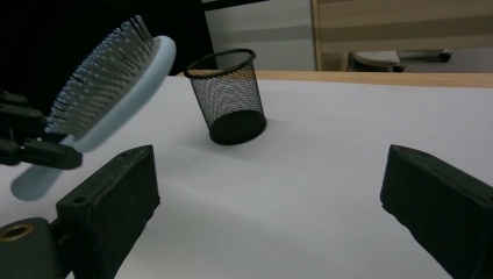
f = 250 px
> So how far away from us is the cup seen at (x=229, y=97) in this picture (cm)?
29.2 centimetres
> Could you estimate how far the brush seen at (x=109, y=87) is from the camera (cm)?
17.3 centimetres
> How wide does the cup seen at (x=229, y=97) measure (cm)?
7.5 centimetres
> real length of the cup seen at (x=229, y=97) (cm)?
12.6 centimetres
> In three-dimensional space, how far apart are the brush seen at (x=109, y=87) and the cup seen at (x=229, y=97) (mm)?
141 millimetres
